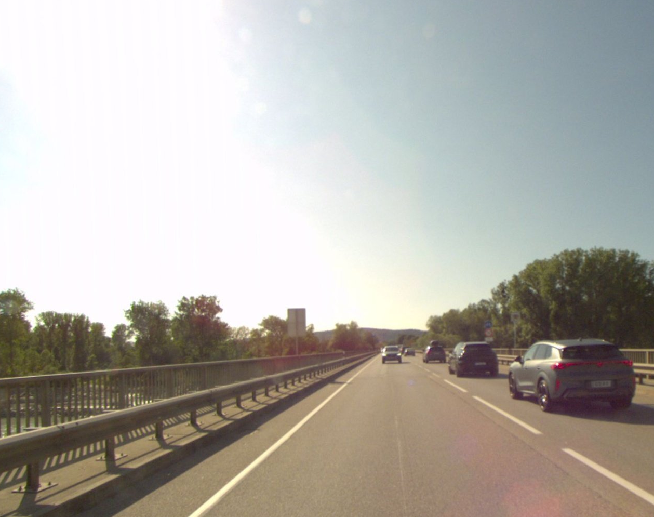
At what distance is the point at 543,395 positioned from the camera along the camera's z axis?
953cm

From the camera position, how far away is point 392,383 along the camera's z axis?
66.3ft

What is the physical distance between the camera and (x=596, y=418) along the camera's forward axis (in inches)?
354

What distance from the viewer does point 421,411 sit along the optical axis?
11346 millimetres

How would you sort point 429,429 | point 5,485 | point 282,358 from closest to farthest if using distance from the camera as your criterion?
point 5,485 → point 429,429 → point 282,358

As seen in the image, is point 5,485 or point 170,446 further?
point 170,446

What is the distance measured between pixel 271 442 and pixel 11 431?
12.5ft

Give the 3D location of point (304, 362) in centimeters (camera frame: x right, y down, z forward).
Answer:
(-115, 578, 2613)

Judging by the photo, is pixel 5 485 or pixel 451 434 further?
pixel 451 434

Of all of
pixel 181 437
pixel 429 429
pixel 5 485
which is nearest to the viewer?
pixel 5 485

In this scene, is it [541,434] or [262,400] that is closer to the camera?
[541,434]

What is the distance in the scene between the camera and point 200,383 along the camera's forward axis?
12045 millimetres

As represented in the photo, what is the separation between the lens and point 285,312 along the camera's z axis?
2563 centimetres

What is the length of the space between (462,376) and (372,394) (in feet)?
23.2

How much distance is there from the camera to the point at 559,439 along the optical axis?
7.19m

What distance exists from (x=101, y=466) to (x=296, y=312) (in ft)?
63.8

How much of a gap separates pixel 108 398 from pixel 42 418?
155cm

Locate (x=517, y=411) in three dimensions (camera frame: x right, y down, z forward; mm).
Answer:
(4566, 3603, 10378)

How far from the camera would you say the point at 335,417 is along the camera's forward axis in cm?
1091

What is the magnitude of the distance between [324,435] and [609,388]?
565cm

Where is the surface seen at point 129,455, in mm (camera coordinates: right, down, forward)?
(-2853, 2899, 6933)

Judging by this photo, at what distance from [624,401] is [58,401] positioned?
9609mm

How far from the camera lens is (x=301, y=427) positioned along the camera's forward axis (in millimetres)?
9741
